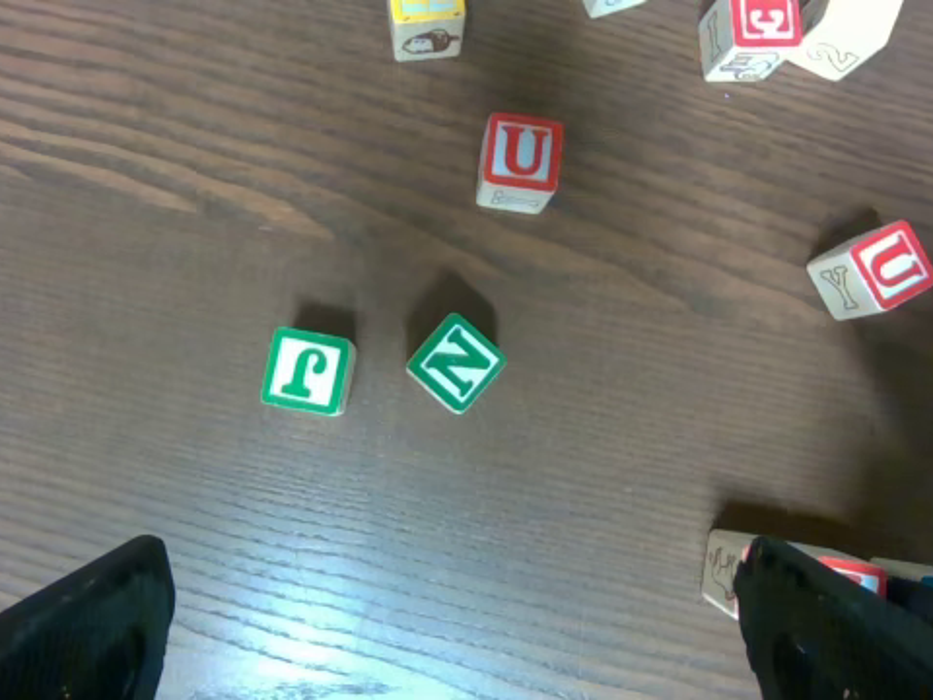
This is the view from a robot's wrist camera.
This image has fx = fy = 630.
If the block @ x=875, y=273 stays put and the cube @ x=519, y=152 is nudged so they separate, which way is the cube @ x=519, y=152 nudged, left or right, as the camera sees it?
left
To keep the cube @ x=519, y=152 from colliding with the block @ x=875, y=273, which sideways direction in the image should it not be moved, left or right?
right
